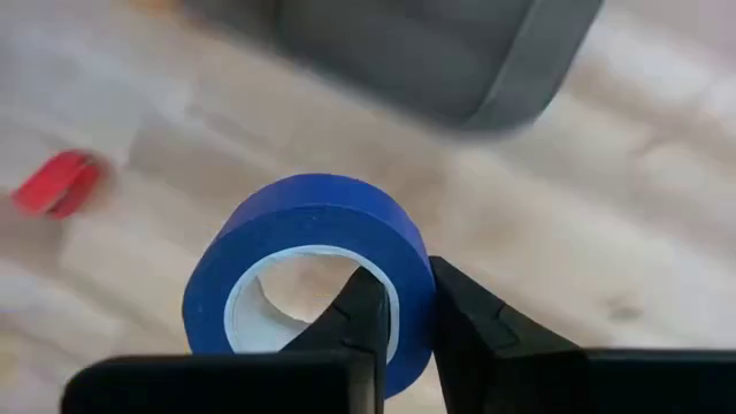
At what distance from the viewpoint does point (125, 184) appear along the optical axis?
0.715 feet

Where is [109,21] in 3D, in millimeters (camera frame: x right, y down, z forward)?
(-150, -105, 208)

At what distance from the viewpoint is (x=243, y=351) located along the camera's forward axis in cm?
9.8

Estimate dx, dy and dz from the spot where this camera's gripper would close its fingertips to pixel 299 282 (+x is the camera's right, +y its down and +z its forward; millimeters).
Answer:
(-54, 25, 107)

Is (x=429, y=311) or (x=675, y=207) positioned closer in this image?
(x=429, y=311)

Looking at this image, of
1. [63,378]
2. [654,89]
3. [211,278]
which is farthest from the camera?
[63,378]

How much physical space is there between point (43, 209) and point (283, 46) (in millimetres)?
160

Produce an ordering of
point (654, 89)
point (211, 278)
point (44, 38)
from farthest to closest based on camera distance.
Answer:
point (44, 38) → point (654, 89) → point (211, 278)

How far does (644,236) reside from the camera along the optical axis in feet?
0.65

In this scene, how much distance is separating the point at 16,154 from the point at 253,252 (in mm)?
233

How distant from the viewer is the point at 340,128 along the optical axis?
8.07 inches

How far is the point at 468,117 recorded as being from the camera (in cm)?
19.8

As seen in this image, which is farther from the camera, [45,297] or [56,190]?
[45,297]

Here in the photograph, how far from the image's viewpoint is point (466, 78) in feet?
0.64

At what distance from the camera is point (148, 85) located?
0.690 feet

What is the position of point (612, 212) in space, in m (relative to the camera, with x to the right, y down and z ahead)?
(0.128, 0.003, 0.199)

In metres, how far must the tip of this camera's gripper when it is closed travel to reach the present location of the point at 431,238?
0.10

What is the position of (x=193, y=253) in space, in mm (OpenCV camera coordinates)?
(-107, 28, 219)

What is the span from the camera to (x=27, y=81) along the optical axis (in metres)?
0.21

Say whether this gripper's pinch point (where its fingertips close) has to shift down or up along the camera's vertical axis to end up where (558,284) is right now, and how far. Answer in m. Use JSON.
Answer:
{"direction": "down", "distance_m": 0.025}

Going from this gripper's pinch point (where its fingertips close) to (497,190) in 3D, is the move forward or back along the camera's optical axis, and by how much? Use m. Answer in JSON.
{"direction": "forward", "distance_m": 0.093}

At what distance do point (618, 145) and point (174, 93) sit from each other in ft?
0.80

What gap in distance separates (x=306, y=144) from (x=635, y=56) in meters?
0.18

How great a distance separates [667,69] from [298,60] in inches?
7.54

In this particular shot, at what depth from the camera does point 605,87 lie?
19.1 cm

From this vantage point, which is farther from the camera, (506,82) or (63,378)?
(63,378)

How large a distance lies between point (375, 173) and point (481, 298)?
13.6 centimetres
